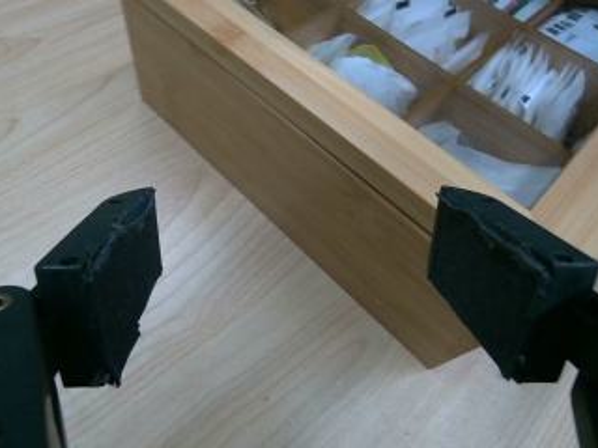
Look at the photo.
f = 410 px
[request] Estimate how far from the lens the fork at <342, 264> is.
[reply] I can't find the fork in this picture.
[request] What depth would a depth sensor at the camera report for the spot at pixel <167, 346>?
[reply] approx. 179 mm
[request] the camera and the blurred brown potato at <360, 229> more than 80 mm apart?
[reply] I can't tell, because I don't see any blurred brown potato.
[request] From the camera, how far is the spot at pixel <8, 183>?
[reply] approx. 207 mm
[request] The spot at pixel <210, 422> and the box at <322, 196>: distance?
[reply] approx. 106 mm
